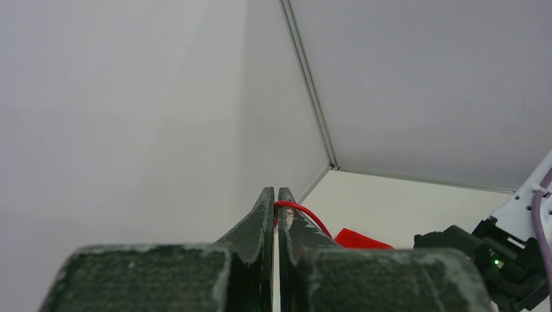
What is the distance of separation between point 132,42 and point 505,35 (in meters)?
0.843

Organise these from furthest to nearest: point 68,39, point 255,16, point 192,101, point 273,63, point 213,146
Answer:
point 273,63 > point 255,16 > point 213,146 > point 192,101 > point 68,39

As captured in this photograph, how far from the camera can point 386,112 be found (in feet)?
3.064

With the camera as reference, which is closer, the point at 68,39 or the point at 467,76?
the point at 68,39

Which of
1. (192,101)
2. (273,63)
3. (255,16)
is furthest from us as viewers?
(273,63)

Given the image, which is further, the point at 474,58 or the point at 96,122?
the point at 474,58

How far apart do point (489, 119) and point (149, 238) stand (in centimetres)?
94.0

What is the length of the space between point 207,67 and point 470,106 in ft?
2.378

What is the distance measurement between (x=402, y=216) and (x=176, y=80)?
725 millimetres

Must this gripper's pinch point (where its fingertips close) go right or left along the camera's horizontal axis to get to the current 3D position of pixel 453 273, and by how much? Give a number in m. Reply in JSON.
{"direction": "right", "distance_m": 0.022}

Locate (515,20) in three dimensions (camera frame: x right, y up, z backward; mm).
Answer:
(522, 303, -619)

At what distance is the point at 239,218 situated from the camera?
871 mm

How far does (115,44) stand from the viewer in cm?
58.3

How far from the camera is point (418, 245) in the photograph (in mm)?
308

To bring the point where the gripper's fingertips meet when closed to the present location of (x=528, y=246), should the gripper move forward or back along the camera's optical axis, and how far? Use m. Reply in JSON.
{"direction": "forward", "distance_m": 0.157}

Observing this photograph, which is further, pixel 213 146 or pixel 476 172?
pixel 476 172

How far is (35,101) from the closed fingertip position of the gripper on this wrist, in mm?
571

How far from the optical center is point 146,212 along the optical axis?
66.0 cm

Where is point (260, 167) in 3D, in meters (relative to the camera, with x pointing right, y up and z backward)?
(-0.066, -0.034, -0.913)

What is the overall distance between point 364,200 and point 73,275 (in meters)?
0.959

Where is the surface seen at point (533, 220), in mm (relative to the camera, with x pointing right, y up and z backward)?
(282, -71, -311)

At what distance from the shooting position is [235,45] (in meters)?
0.798

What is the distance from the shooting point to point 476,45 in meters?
0.683

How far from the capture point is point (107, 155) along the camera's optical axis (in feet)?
1.936

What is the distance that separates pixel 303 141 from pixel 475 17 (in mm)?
616

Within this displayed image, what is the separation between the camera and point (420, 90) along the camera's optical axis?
82.8 centimetres

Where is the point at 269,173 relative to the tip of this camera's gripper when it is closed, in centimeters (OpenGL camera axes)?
(-3.3, -3.9, -80.0)
